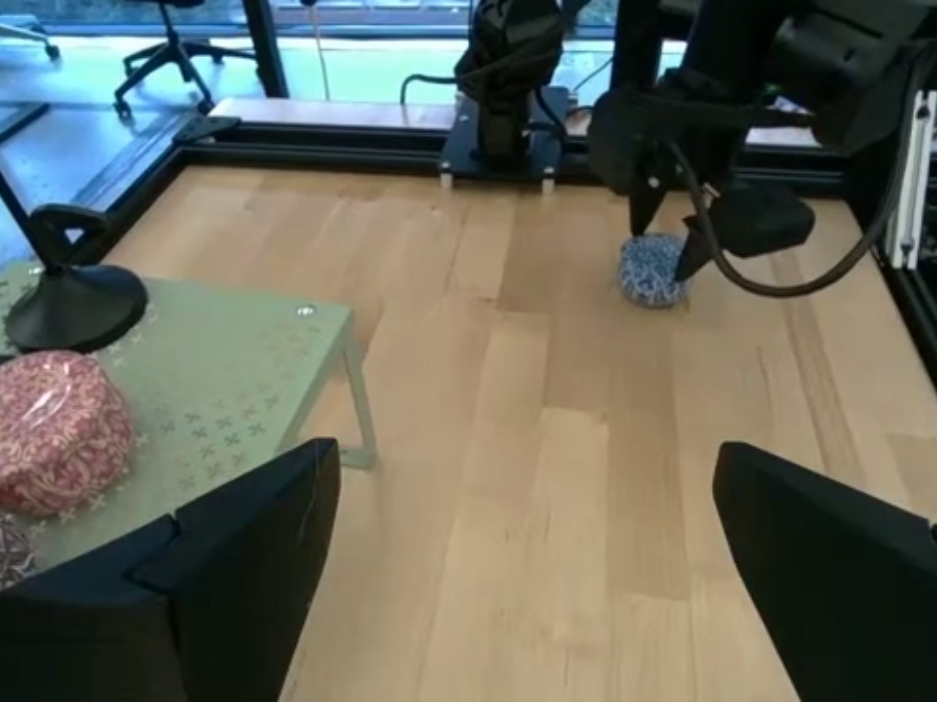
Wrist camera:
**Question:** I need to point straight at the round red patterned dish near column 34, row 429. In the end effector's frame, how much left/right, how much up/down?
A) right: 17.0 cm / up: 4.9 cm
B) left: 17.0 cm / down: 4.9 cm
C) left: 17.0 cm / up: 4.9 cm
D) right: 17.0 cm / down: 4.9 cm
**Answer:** B)

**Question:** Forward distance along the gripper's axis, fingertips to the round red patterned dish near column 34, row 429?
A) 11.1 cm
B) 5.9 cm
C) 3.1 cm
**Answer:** A)

